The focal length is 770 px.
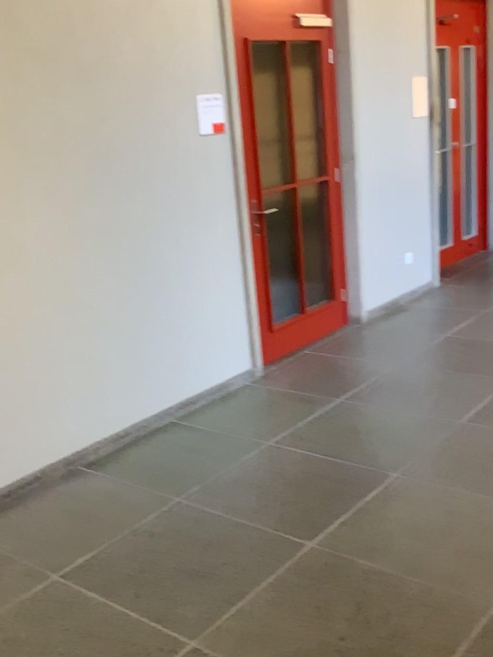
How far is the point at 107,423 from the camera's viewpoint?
3.95 m

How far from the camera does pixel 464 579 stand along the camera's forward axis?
8.56ft

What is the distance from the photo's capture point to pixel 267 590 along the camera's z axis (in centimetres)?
263

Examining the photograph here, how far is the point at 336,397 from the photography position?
4.35m

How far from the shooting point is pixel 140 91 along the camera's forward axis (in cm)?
392

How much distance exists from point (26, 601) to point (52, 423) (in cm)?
114

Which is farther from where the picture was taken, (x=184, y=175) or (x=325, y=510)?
(x=184, y=175)

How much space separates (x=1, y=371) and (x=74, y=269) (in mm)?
614

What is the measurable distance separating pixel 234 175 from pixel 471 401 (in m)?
1.86

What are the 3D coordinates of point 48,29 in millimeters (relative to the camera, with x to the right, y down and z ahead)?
(-881, -1333, 3432)

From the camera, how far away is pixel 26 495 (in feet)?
11.5

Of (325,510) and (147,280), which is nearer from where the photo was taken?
(325,510)

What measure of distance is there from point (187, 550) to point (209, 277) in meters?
1.92

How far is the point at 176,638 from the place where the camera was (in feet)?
7.95

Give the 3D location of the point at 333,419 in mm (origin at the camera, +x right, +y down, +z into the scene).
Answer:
(452, 475, 4049)

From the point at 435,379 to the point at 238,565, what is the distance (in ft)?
6.85

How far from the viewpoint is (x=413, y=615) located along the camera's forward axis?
2440 mm

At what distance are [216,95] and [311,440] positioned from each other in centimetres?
202

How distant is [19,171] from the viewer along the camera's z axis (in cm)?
339

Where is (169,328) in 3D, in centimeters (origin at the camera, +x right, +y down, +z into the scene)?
(-43, 0, 424)
